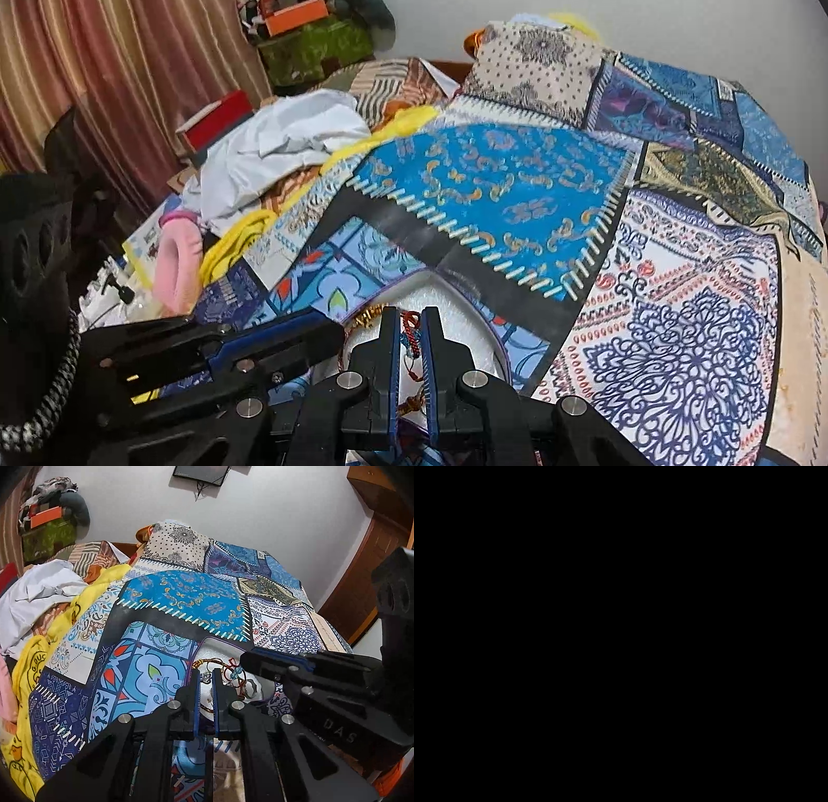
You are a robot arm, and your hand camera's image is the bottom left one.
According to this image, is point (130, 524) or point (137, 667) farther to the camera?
point (130, 524)

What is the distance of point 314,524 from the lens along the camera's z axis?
1.109 m

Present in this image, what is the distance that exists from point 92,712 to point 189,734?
123 millimetres

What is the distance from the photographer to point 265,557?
0.764 metres

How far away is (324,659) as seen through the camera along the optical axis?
0.355ft

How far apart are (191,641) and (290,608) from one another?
0.275m

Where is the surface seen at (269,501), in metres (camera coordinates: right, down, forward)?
(0.561, -1.183, 0.994)

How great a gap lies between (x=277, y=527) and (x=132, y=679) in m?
1.668

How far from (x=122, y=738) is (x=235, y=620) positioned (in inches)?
9.79

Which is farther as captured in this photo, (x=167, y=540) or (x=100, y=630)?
(x=167, y=540)

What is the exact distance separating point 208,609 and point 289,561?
1.679 m

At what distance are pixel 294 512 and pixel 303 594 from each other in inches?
43.52

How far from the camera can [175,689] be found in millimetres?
164

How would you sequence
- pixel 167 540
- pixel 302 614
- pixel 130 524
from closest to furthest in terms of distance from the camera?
pixel 302 614 < pixel 167 540 < pixel 130 524

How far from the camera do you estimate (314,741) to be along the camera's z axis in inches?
1.68

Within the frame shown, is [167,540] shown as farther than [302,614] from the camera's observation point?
Yes

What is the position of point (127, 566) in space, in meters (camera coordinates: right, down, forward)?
(-0.242, -0.203, 0.417)

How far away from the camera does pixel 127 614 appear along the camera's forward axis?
202 millimetres

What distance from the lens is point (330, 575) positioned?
1582 millimetres

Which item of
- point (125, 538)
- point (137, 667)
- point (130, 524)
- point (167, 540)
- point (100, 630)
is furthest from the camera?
point (125, 538)

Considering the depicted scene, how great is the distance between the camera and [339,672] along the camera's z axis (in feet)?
0.315

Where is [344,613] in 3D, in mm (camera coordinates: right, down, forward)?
(1667, -254, 1416)

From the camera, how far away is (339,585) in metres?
1.544
